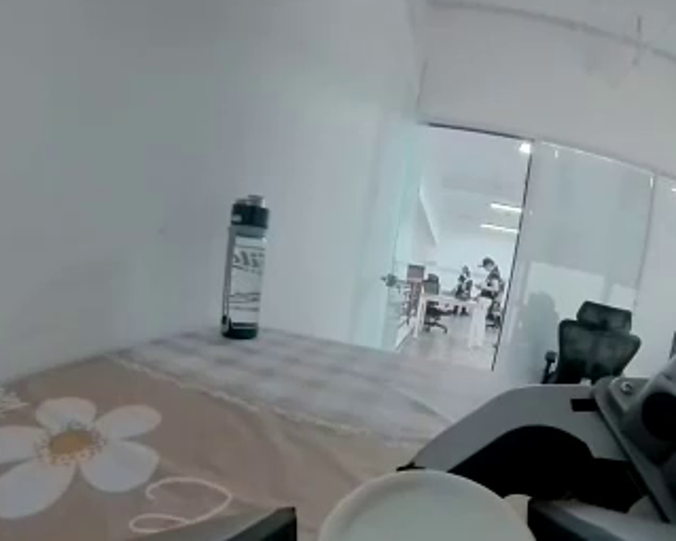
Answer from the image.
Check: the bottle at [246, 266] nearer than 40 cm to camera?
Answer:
no
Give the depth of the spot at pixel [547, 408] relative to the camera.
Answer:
~10.4 cm
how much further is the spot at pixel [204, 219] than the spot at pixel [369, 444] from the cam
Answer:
~37.2 cm
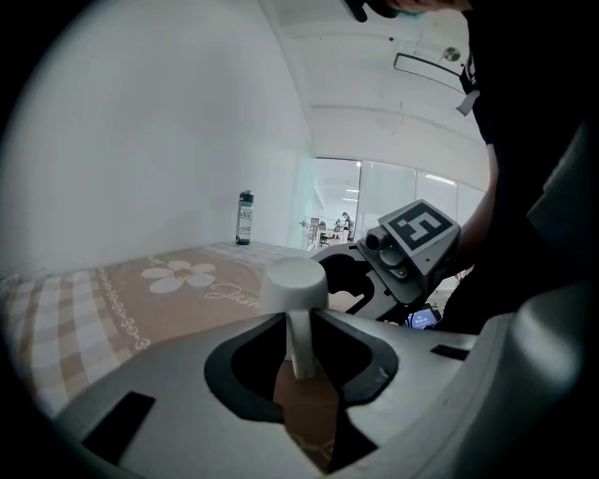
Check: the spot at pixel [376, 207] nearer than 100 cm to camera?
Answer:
no
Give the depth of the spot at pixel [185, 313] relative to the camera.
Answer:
~15.7 cm
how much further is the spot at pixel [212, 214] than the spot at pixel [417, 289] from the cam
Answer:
~46.0 cm
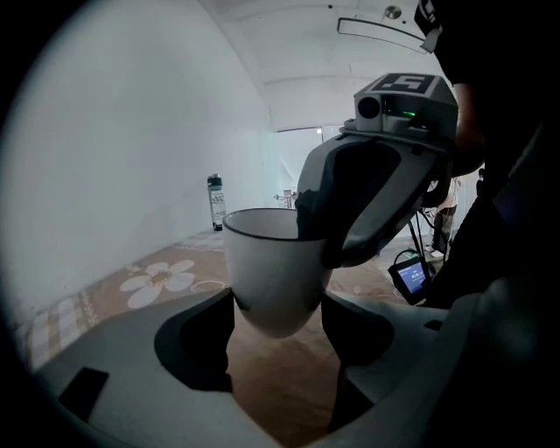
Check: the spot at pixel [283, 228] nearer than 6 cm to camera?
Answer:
no
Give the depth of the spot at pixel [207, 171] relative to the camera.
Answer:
~63.6 cm
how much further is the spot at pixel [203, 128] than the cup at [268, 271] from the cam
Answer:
~50.3 cm
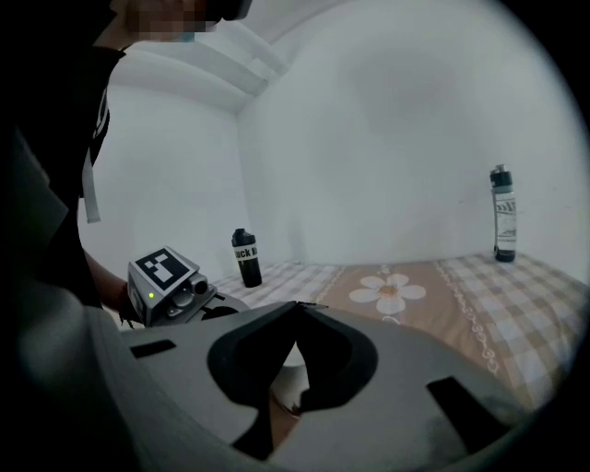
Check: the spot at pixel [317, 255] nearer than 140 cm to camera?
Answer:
yes
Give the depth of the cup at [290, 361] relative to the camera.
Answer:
~16.6 cm
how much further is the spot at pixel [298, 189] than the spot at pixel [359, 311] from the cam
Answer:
~37.5 cm
